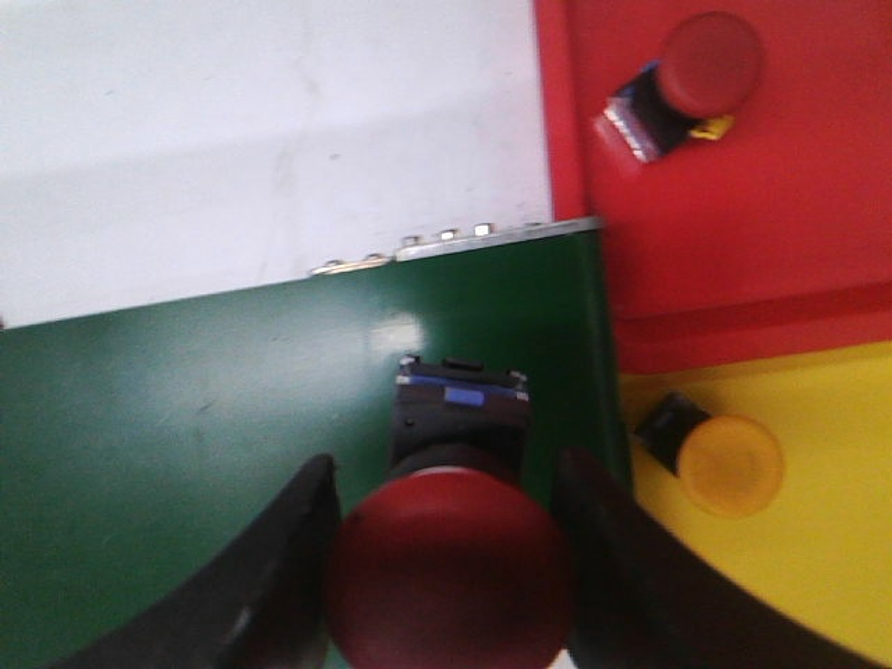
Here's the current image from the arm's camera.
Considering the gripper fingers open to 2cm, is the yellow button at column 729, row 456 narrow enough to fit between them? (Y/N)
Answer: N.
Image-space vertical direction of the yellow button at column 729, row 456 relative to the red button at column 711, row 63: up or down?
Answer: Down.
